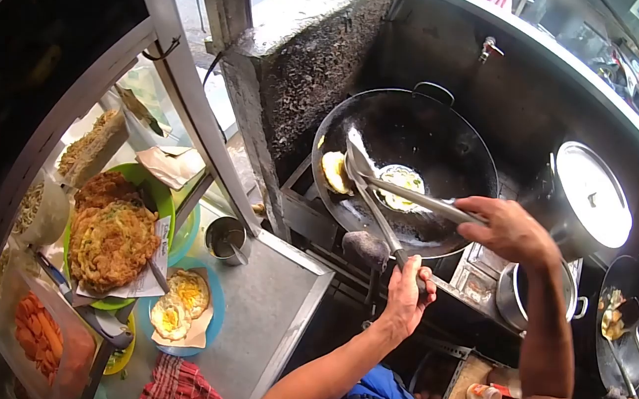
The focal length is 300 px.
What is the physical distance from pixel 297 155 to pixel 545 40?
768 millimetres

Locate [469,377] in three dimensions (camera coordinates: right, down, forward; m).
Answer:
(0.366, 0.435, 0.588)

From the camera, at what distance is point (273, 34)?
49.8 cm

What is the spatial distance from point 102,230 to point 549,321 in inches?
23.29

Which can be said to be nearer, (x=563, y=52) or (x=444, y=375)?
(x=563, y=52)

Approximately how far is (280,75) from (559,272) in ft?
1.79

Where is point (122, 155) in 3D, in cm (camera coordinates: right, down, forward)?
(-45.2, -11.8, 58.3)

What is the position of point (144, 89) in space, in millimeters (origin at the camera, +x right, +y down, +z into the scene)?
(-266, -175, 384)

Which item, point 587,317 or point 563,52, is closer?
point 563,52

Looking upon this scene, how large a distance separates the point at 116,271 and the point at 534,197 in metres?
0.94

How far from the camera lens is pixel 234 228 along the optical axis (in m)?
0.67

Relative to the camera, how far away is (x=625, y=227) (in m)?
0.51

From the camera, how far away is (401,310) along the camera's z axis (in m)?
0.41

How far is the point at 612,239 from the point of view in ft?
1.62

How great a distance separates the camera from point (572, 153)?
0.62m

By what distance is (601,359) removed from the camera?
538mm

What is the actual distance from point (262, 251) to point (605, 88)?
3.362ft

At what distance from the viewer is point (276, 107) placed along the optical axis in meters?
0.60

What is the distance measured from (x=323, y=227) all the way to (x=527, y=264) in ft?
1.89

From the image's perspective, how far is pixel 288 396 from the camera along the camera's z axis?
13.66 inches
